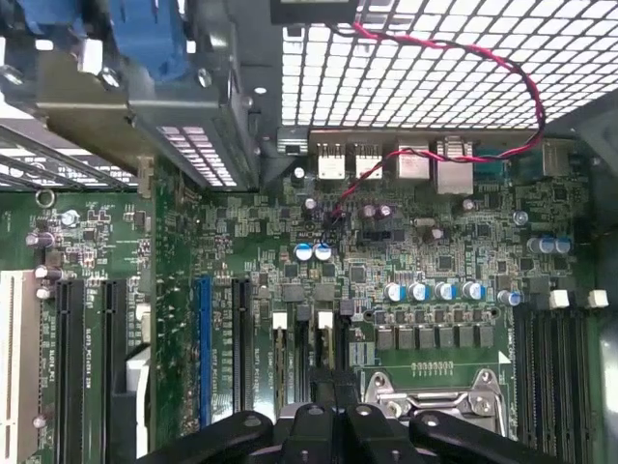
What's the camera depth reading for the point at (606, 114), in centimeters? Digits only. -> 14
What's the camera depth reading for the point at (220, 36), in centimeters? Digits only. -> 8
What's the camera depth reading for the point at (211, 37), in centimeters? Digits only. -> 8
What's the camera depth reading for the point at (189, 132), in centimeters? Digits only. -> 10
What's the camera depth reading for the point at (98, 329), in centimeters? Digits only. -> 18
What's the camera depth reading for the point at (448, 40), in centimeters? Digits only. -> 9
